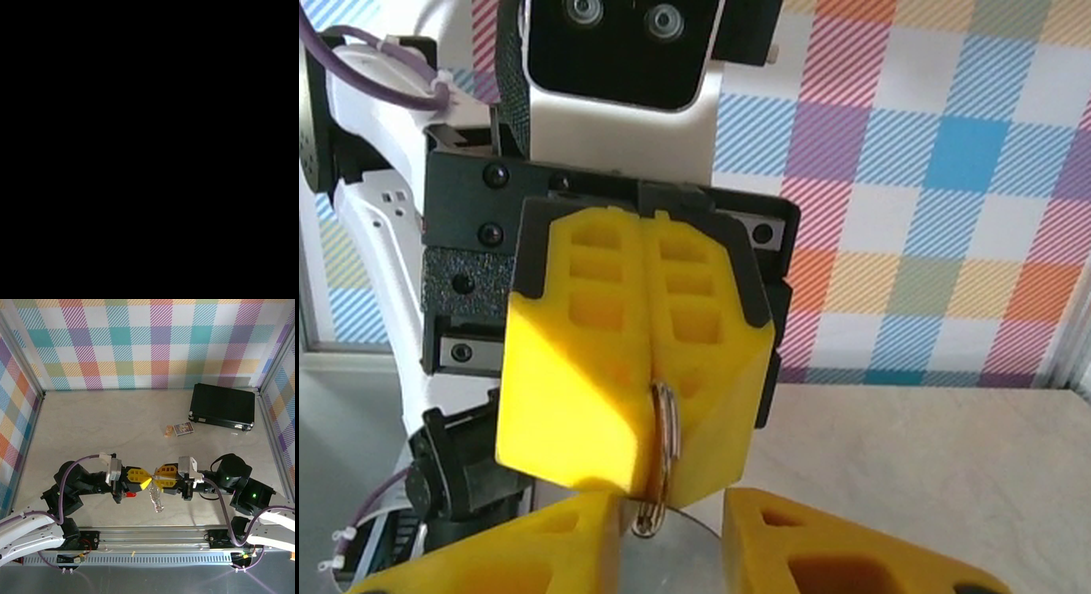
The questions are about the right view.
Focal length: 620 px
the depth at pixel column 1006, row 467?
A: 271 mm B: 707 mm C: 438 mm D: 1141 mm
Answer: B: 707 mm
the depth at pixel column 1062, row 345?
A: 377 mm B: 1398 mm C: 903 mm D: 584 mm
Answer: C: 903 mm
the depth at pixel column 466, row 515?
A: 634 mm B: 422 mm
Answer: B: 422 mm
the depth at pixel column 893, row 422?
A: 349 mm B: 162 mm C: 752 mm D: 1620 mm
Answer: C: 752 mm
